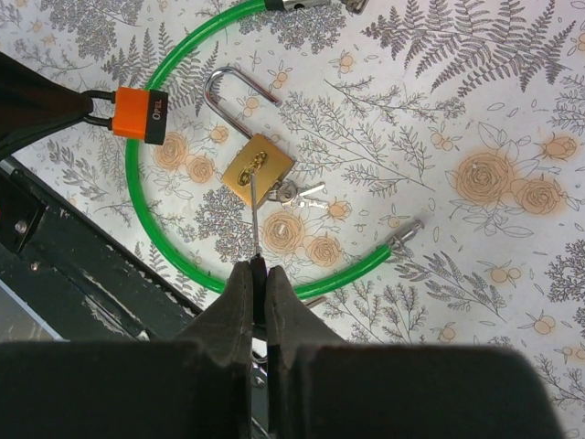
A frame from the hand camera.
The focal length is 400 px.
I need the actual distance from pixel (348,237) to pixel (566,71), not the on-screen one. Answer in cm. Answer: About 20.7 cm.
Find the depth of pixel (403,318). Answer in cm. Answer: About 33.4 cm.
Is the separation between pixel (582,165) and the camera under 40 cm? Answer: Yes.
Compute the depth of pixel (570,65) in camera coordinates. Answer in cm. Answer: About 31.4 cm.
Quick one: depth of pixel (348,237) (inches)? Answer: About 13.8 in.
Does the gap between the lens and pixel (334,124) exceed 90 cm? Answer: No.
